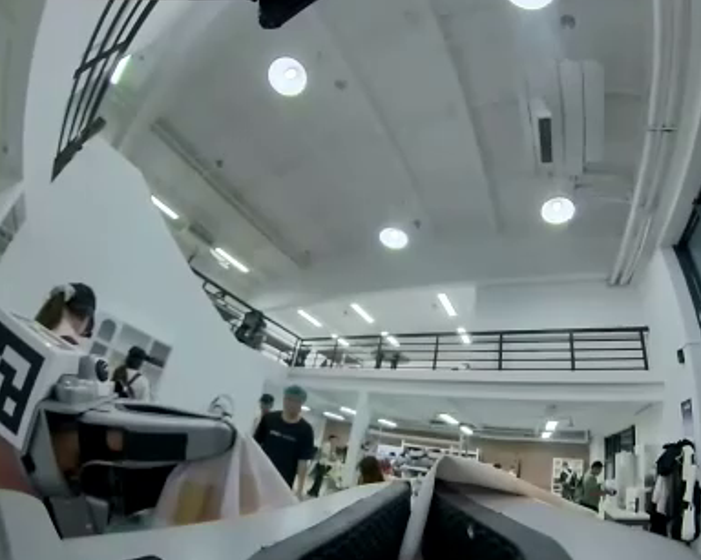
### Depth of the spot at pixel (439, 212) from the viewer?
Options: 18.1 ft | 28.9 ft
18.1 ft

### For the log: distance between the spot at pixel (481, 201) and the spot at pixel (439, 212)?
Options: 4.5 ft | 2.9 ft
2.9 ft

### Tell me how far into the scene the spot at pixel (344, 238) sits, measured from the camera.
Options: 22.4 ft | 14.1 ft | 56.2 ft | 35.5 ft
22.4 ft

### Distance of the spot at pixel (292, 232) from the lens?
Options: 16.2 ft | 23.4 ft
23.4 ft

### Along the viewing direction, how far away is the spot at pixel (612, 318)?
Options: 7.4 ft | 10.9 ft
10.9 ft

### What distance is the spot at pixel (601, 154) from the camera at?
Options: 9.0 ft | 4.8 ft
9.0 ft

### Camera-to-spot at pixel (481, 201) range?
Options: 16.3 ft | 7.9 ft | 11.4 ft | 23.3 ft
16.3 ft

